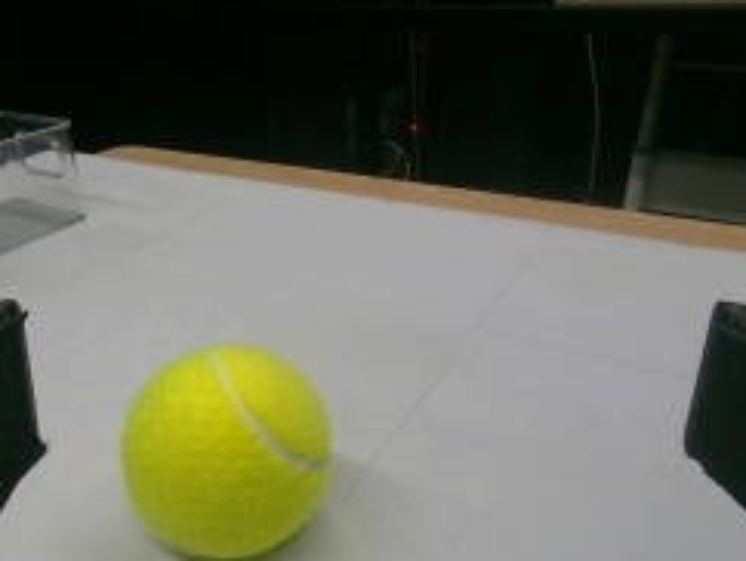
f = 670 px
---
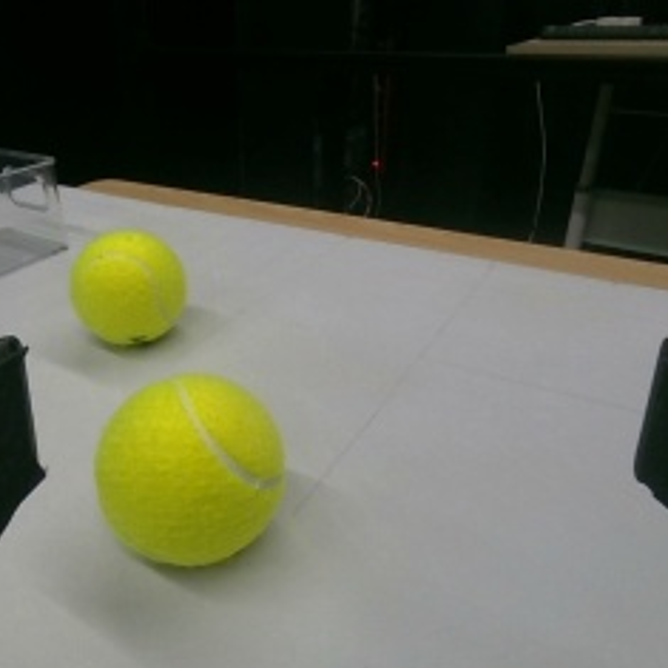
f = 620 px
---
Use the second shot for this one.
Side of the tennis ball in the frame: left.
